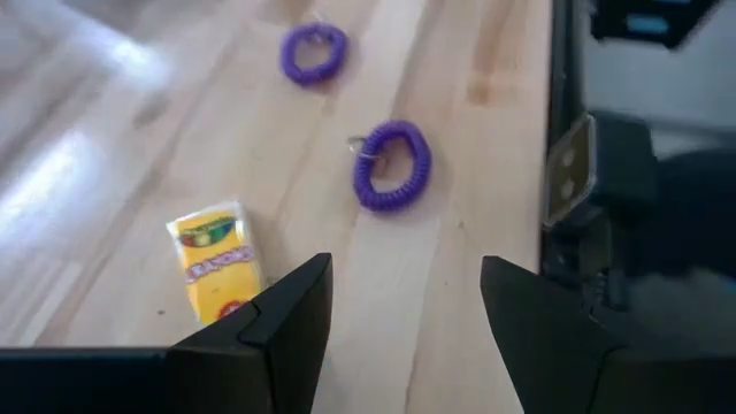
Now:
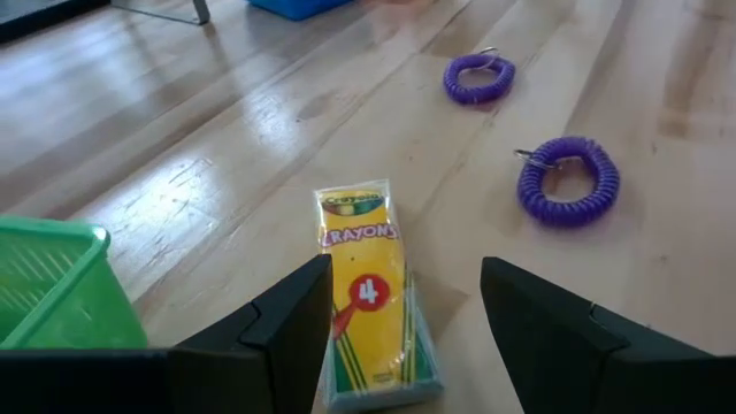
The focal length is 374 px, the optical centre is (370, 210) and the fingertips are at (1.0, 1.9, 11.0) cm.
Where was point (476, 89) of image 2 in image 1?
[311, 69]
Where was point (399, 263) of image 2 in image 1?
[256, 285]
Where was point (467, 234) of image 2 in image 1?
[315, 232]
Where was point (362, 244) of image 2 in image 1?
[222, 273]
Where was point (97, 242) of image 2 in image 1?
out of view
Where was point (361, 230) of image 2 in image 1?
[219, 259]
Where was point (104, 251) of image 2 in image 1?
out of view
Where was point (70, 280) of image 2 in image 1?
out of view
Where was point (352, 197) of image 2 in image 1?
[206, 224]
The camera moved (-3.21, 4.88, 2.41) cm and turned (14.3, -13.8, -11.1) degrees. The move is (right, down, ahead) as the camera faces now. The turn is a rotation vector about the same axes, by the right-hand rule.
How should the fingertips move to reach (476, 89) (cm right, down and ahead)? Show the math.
Same point in image 1: (311, 69)
Lens distortion: small
Without the rotation = (311, 69) rotated by (-14.3, 13.8, 11.1) degrees = (420, 169)
Shift in y = 169 - 89 = 80 px
Pixels from centre = 169 - 210 = -41 px
Depth = (focal length × move down - pixels from centre × move ahead) / shift = (374 × 4.88 - (-41) × 2.41) / 80 = (1825.12 - (-98.81)) / 80 = 1923.93 / 80 = 24.0 cm
Right of the camera = (x - centre x) × depth / focal length = (476 - 370) × 24.0 / 374 = 6.8 cm
Down from the camera = (y - centre y) × depth / focal length = (89 - 210) × 24.0 / 374 = -7.8 cm
From the fingertips = (right, down, depth) - fingertips = (6.8, -7.8, 24.0) - (1.0, 1.9, 11.0) = (5.8, -9.7, 13.0) cm
Is that point where the fingertips would close? no
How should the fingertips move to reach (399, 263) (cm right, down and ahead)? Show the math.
Same point in image 1: (256, 285)
Lens distortion: small
Without the rotation = (256, 285) rotated by (-14.3, 13.8, 11.1) degrees = (323, 367)
Shift in y = 367 - 263 = 104 px
Pixels from centre = 367 - 210 = 157 px
Depth = (focal length × move down - pixels from centre × move ahead) / shift = (374 × 4.88 - 157 × 2.41) / 104 = (1825.12 - 378.37) / 104 = 1446.75 / 104 = 13.9 cm
Right of the camera = (x - centre x) × depth / focal length = (399 - 370) × 13.9 / 374 = 1.1 cm
Down from the camera = (y - centre y) × depth / focal length = (263 - 210) × 13.9 / 374 = 2.0 cm
From the fingertips = (right, down, depth) - fingertips = (1.1, 2.0, 13.9) - (1.0, 1.9, 11.0) = (0.1, 0.1, 2.9) cm
Is that point where the fingertips would close? no
